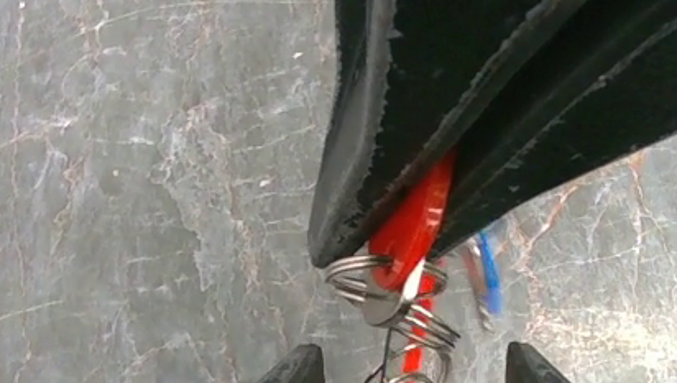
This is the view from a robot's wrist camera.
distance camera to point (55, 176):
37 cm.
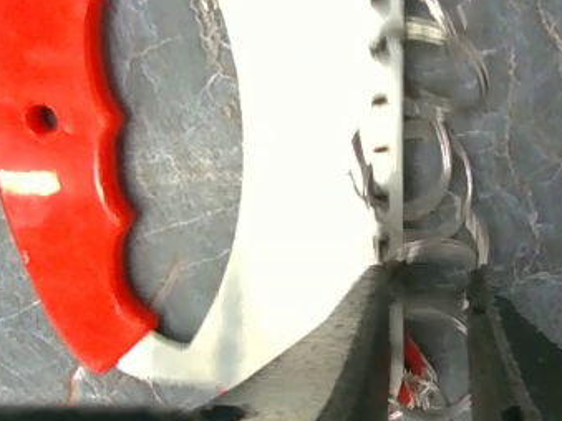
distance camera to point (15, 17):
16 cm.
